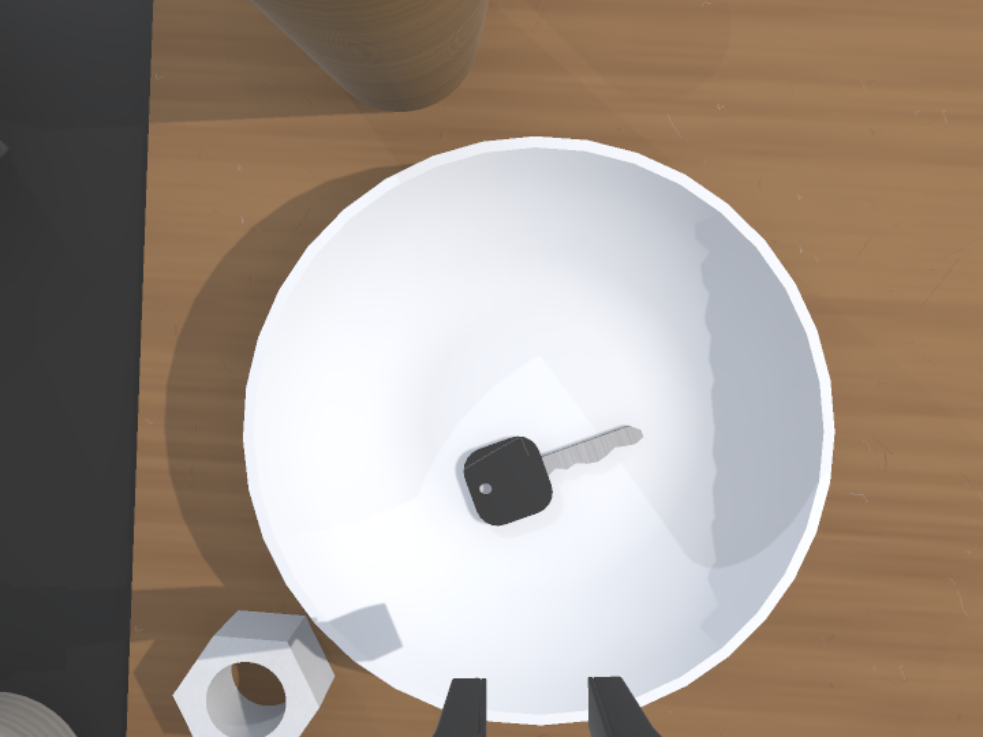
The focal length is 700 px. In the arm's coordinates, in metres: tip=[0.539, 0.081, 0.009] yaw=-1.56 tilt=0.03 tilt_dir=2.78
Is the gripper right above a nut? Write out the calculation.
Nut: at (269, 647)
Where the gripper would land: (524, 586)
Gap right in the picture ~ -0.077 m
Gap up in the picture ~ -0.013 m
Picture right, in the arm's axes = (cos(yaw), sin(yaw)) = (cos(-1.56), sin(-1.56)) = (0.011, -1.000)
Picture up, in the arm's axes = (-sin(yaw), cos(yaw)) = (1.000, 0.011)
Move = gap right * picture right + gap up * picture up = -0.077 * (0.011, -1.000) + (-0.013) * (1.000, 0.011) = (-0.014, 0.077) m
Goal = tip + move = (0.539, 0.081) + (-0.014, 0.077) = (0.525, 0.158) m
Length of the move = sqrt((-0.014)**2 + 0.077**2) = 0.078 m
Lined up (within 0.02 m)? 0.078 >= 0.02, so no
